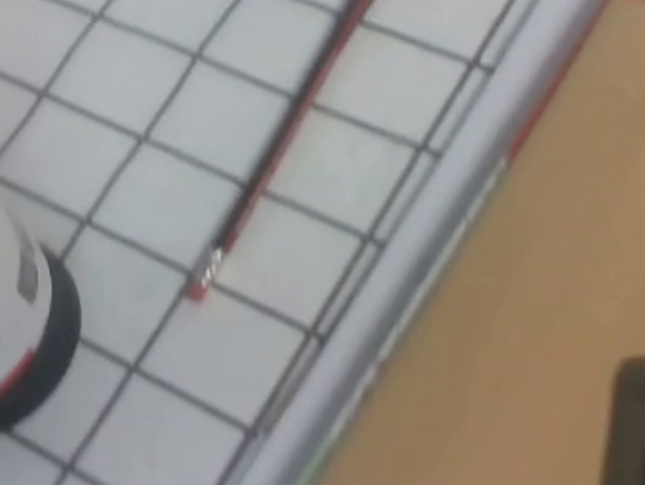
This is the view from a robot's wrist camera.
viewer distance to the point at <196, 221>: 15.6 inches
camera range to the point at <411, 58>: 16.3 inches
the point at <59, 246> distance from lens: 15.7 inches
